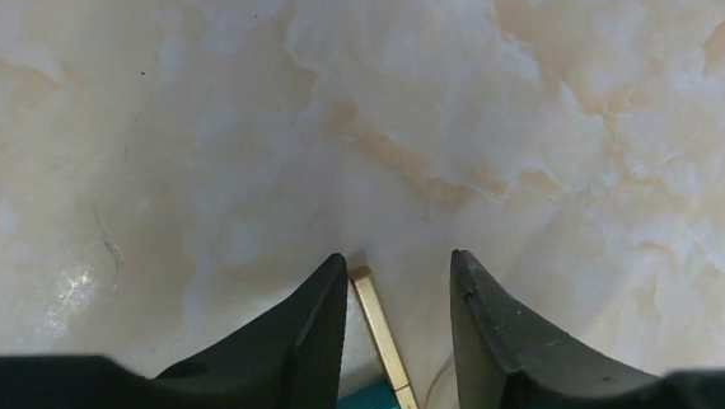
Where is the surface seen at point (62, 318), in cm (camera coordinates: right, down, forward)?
(-7.3, 2.8, 13.8)

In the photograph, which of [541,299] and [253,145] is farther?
[541,299]

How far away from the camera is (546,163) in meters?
0.16

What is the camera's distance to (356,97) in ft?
0.46

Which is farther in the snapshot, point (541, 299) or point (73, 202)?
point (541, 299)

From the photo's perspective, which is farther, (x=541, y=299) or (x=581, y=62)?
(x=541, y=299)

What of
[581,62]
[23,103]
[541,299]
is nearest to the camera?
[23,103]

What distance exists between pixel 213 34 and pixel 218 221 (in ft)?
0.15

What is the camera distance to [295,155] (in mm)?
141

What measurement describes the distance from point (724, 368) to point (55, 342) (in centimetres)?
23.0

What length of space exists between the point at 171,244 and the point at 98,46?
0.160ft

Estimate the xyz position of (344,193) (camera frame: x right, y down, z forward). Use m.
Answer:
(-0.005, -0.003, 0.147)

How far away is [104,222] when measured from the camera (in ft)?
0.44

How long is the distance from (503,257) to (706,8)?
99 millimetres

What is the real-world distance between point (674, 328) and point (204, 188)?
176 mm

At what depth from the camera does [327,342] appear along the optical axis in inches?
3.41

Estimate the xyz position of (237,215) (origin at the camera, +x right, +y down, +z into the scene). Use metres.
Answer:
(-0.031, 0.003, 0.142)

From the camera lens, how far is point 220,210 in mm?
140

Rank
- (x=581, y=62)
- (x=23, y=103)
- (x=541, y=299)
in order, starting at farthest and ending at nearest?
1. (x=541, y=299)
2. (x=581, y=62)
3. (x=23, y=103)

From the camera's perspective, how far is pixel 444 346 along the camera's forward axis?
8.7 centimetres

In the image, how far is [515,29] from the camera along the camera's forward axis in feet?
0.48

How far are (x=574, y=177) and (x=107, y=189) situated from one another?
12.9 cm

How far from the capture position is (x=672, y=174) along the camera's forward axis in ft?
0.58
